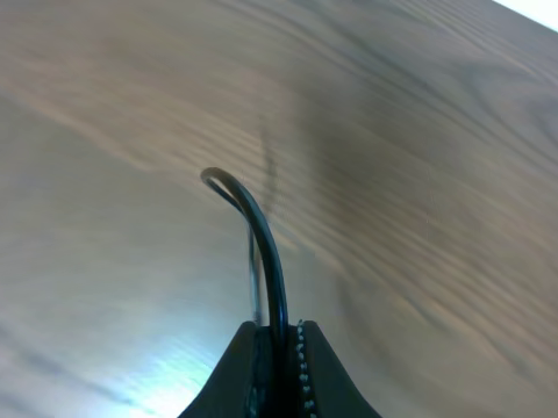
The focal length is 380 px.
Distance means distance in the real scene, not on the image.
Distance (pixel (188, 394), pixel (510, 174)): 37.7 cm
camera depth of pixel (124, 165): 37.2 cm
more remote of pixel (188, 394) and pixel (212, 77): pixel (212, 77)
pixel (202, 256) distance from lens: 35.8 cm
measured depth of pixel (93, 102): 38.3 cm
